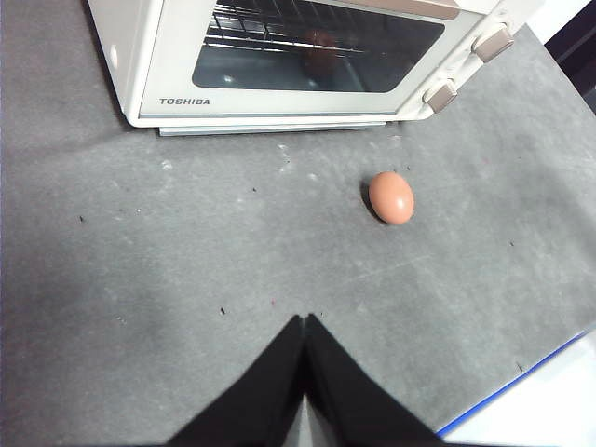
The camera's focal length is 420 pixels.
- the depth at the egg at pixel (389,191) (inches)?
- Somewhere near 17.3 in.
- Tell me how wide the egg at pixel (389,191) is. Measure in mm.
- The egg at pixel (389,191): about 47 mm.
